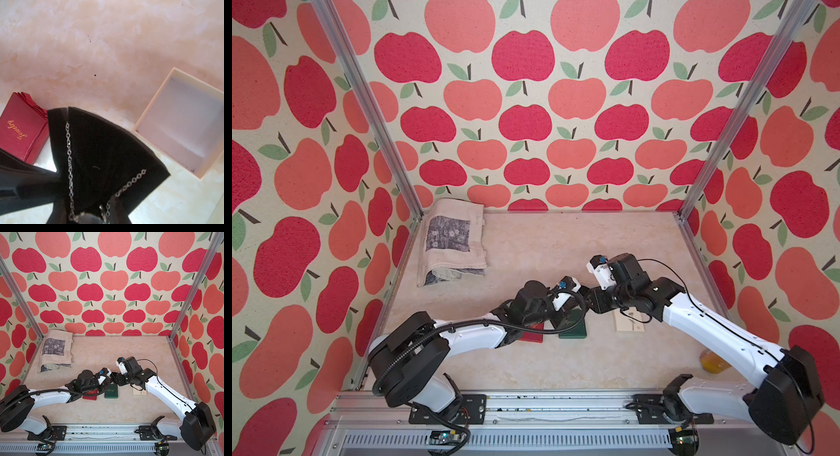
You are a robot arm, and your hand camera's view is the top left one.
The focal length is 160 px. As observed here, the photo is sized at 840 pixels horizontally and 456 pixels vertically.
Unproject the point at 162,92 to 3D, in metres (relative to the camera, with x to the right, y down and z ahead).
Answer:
(0.064, -0.024, 0.229)

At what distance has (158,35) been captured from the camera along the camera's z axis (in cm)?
24.1

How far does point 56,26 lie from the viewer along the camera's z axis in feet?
0.92

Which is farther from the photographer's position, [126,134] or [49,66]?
[49,66]

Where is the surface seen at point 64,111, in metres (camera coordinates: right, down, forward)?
(-0.031, 0.000, 0.099)

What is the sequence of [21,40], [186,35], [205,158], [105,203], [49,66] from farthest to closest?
[21,40] → [49,66] → [186,35] → [205,158] → [105,203]

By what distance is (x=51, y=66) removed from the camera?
0.891 ft

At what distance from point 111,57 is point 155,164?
0.19 metres

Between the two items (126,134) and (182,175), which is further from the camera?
(182,175)

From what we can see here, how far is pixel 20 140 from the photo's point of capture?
0.22 m

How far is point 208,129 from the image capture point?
0.701ft

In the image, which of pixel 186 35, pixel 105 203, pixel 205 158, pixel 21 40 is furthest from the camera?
pixel 21 40

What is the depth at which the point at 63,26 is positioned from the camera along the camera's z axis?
276 millimetres

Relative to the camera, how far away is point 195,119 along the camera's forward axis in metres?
0.22

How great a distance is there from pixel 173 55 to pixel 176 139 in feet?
0.34

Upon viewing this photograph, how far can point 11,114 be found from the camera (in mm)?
234

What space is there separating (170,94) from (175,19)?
97 millimetres

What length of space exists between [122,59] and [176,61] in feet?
0.23

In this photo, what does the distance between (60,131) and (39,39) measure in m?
0.25

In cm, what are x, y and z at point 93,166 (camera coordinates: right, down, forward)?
(-1.2, 3.0, 9.3)

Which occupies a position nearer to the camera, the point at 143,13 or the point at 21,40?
the point at 143,13

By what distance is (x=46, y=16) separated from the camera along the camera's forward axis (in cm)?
28.8

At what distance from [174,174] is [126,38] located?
0.19 metres
